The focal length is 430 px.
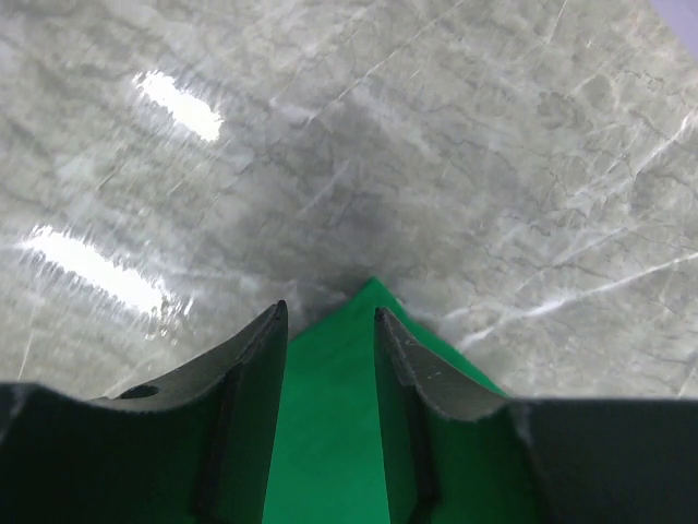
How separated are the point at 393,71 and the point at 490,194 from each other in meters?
0.063

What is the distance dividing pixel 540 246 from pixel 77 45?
19.1 cm

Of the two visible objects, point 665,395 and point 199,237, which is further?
point 665,395

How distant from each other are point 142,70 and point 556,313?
0.197m

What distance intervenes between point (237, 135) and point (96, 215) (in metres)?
0.057

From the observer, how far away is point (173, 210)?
155 millimetres

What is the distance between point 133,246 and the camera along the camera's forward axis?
0.511 ft

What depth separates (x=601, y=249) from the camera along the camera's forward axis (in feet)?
0.637

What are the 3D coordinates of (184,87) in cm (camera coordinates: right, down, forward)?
(-5.6, -6.1, 14.6)

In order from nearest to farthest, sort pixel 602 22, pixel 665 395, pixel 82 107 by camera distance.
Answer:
pixel 82 107
pixel 602 22
pixel 665 395

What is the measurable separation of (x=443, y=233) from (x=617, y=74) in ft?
0.318

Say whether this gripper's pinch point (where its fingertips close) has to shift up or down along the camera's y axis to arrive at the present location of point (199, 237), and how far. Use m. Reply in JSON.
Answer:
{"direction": "up", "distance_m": 0.028}

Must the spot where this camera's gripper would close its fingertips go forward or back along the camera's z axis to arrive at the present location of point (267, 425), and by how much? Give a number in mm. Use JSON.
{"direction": "back", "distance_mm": 35}

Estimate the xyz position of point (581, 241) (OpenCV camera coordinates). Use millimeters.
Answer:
(106, -10, 191)

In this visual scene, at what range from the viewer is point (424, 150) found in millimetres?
167

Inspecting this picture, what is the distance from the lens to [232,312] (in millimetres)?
169

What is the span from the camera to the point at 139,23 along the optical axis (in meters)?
0.138

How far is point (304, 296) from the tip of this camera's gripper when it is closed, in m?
0.027

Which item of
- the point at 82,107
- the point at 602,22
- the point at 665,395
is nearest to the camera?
the point at 82,107

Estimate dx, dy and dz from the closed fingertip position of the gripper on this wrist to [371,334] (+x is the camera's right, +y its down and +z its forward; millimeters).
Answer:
(16, 12, 34)

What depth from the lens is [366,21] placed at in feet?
0.495

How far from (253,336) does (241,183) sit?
0.225 ft

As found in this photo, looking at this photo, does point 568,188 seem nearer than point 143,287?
No

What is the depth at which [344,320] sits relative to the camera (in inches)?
7.04

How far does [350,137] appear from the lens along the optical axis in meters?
0.160

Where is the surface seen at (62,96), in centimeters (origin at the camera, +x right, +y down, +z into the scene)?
(-9.4, -5.6, 14.0)

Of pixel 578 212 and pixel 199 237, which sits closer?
pixel 199 237
